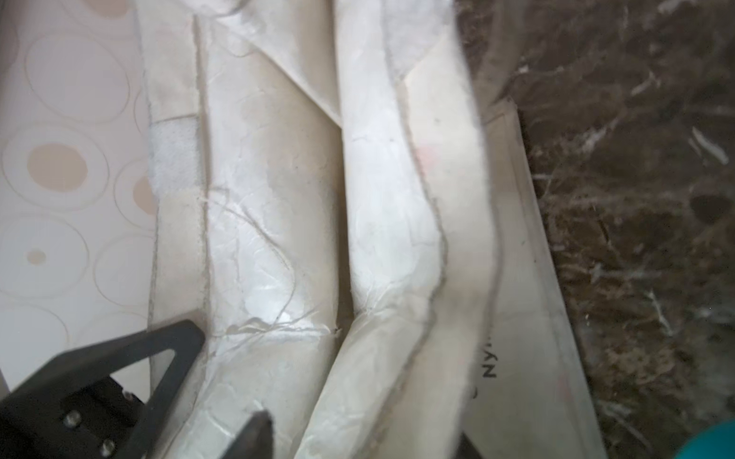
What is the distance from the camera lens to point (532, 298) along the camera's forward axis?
0.794ft

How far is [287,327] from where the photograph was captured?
0.172 meters

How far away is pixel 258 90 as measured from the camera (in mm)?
168

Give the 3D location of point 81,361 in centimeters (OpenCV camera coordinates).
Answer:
(-14.1, 6.1, 14.6)

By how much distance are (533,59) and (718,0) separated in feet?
0.352

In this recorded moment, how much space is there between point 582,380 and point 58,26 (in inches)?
25.43

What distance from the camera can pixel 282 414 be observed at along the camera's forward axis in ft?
0.504

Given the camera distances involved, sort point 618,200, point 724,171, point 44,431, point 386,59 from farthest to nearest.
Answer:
point 618,200, point 724,171, point 44,431, point 386,59

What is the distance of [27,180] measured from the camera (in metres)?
0.379

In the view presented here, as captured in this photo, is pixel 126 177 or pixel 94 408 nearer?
pixel 94 408

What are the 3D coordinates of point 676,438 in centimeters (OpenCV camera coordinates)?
(17.0, 10.8, 17.7)

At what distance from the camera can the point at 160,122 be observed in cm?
17.4

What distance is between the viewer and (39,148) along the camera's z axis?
1.259ft

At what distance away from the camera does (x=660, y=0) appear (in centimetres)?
23.6

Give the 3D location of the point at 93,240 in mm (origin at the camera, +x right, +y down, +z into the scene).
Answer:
(-387, 15, 425)

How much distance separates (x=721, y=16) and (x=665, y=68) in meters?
0.032

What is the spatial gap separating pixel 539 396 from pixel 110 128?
1.875 ft

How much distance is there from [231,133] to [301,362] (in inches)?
4.81

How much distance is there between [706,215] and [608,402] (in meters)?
0.118

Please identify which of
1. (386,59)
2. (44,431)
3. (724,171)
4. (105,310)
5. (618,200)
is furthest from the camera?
(105,310)

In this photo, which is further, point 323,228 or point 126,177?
point 126,177

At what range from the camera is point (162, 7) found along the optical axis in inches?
6.26

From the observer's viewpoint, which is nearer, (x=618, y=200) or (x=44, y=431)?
(x=44, y=431)
